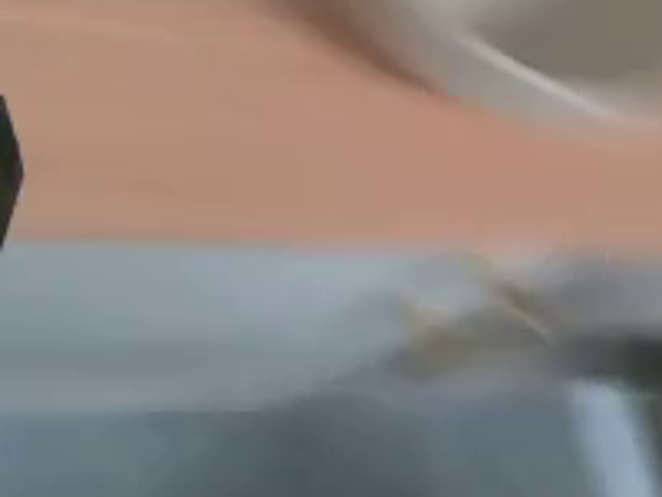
From where this photo was taken, how far away is the spot at pixel <209, 442>?
[a] 105 cm
[b] 54 cm
[c] 203 cm
Answer: [a]
Give the depth of the spot at pixel <11, 472> relative to the camera.
[a] 99 cm
[b] 209 cm
[c] 440 cm
[d] 929 cm
Answer: [a]
What is the depth value of the spot at pixel <380, 452>?
[a] 110 cm
[b] 171 cm
Answer: [a]
What's the depth of the spot at pixel <604, 195> in this frame?
[a] 32 cm
[b] 69 cm
Answer: [a]
In this picture, how far from the camera is the spot at pixel <70, 27>?
[a] 46 cm
[b] 27 cm
[c] 16 cm
Answer: [b]
How much is the distance from the spot at pixel <380, 452> to the spot at pixel <245, 18>?
[a] 164 cm
[b] 85 cm
[c] 23 cm
[d] 44 cm
Answer: [b]
Tell me how far into the scene the spot at pixel <176, 222> sits, measured from the camera.
[a] 27 cm
[b] 49 cm
[c] 15 cm
Answer: [a]
